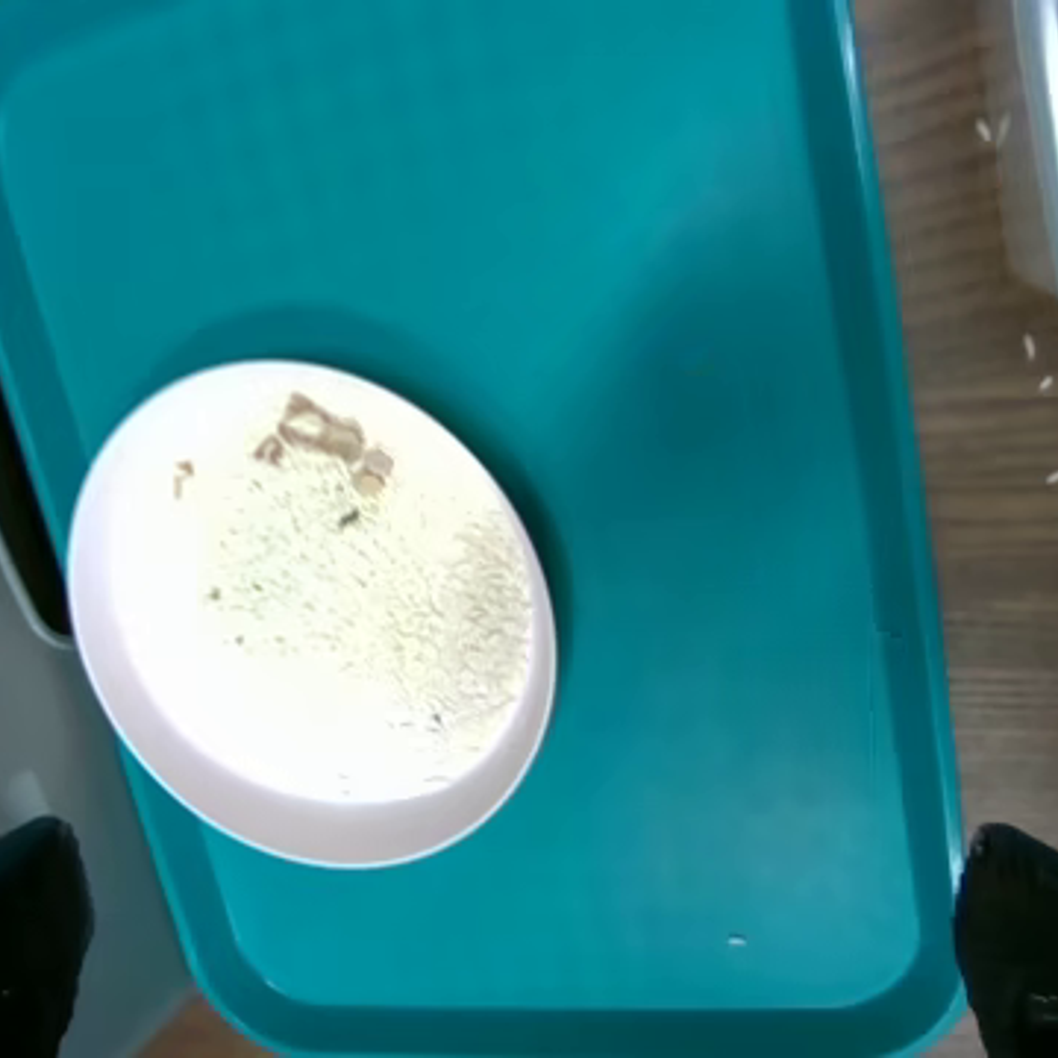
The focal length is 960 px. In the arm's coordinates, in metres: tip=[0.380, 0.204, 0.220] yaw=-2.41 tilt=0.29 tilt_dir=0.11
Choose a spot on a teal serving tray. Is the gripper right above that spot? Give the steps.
Teal serving tray: at (509, 204)
Where the gripper would land: (687, 458)
Offset right in the image: about -0.059 m
Offset up in the image: about 0.078 m
Image right, in the arm's axes = (cos(yaw), sin(yaw)) = (cos(-2.41), sin(-2.41)) = (-0.744, -0.668)
Image up, in the arm's axes = (-sin(yaw), cos(yaw)) = (0.668, -0.744)
Move = offset right * image right + offset up * image up = -0.059 * (-0.744, -0.668) + 0.078 * (0.668, -0.744) = (0.096, -0.019) m
Goal = tip + move = (0.380, 0.204) + (0.096, -0.019) = (0.476, 0.185) m
Distance to move = sqrt(0.096^2 + (-0.019)^2) = 0.098 m
Lined up (within 0.02 m)? 0.098 >= 0.02, so no
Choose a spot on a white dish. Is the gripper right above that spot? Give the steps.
White dish: at (151, 677)
Where the gripper would land: (687, 458)
Offset right in the image: about -0.201 m
Offset up in the image: about -0.097 m
Image right, in the arm's axes = (cos(yaw), sin(yaw)) = (cos(-2.41), sin(-2.41)) = (-0.744, -0.668)
Image up, in the arm's axes = (-sin(yaw), cos(yaw)) = (0.668, -0.744)
Move = offset right * image right + offset up * image up = -0.201 * (-0.744, -0.668) + (-0.097) * (0.668, -0.744) = (0.085, 0.206) m
Goal = tip + move = (0.380, 0.204) + (0.085, 0.206) = (0.465, 0.410) m
Distance to move = sqrt(0.085^2 + 0.206^2) = 0.223 m
Lined up (within 0.02 m)? 0.223 >= 0.02, so no
